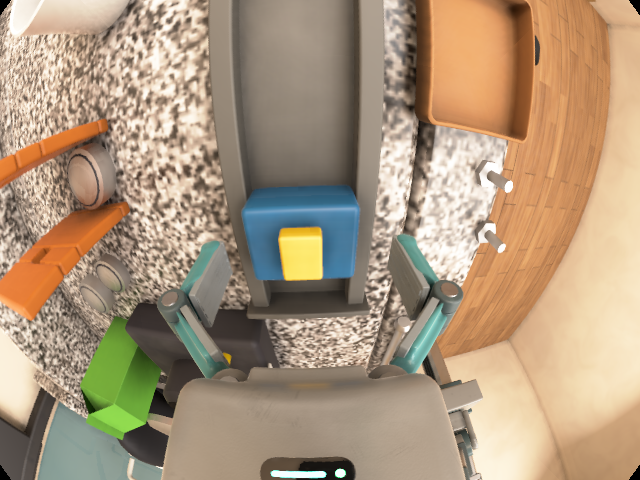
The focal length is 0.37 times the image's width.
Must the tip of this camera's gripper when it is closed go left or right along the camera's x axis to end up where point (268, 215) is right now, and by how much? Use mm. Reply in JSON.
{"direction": "left", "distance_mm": 23}

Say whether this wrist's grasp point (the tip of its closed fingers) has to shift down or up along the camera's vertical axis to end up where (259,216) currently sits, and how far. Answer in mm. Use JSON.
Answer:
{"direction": "up", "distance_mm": 22}

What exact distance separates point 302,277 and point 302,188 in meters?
0.058

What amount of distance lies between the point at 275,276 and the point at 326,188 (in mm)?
68

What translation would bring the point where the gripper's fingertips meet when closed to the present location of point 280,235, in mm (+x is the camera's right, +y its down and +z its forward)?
(-15, -11, -8)

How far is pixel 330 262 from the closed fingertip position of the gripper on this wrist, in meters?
0.022

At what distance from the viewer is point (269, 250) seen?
0.144 metres

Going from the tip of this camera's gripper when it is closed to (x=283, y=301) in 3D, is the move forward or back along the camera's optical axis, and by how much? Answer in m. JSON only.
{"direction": "forward", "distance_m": 0.072}

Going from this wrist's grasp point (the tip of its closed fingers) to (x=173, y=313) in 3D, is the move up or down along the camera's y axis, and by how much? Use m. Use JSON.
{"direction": "down", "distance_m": 0.023}

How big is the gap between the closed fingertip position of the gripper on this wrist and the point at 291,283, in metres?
0.085

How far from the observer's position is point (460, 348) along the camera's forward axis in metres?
2.184

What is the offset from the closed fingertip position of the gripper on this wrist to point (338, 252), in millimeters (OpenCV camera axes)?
(18, 0, 11)

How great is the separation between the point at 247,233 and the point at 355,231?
65 mm

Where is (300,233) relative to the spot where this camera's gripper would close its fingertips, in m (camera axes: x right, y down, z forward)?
(-0.004, -0.012, -0.007)

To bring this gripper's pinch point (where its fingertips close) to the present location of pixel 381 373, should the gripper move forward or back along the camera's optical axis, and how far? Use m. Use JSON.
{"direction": "back", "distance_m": 0.074}

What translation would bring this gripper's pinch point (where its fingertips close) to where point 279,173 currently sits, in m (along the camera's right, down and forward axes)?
(-0.021, -0.054, 0.020)

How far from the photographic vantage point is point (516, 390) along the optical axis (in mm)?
1680

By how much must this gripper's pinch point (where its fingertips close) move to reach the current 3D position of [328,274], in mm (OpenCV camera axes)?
(12, 15, 21)

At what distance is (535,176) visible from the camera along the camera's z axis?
1.069m

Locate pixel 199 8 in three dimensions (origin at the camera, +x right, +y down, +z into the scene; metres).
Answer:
(-0.083, -0.160, 0.090)
